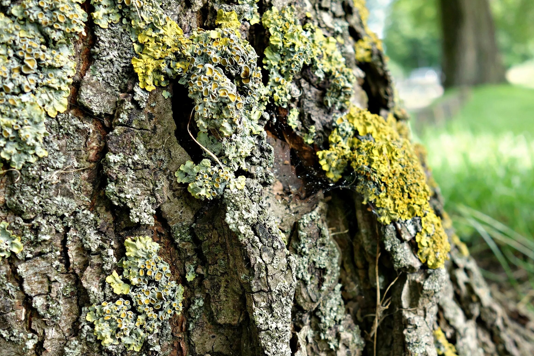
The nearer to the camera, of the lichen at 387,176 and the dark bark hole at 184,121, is the dark bark hole.
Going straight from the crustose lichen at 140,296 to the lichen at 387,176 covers 16.7 centimetres.
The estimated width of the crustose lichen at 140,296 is 4.4 centimetres.
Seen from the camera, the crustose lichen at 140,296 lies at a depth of 30.3 centimetres.
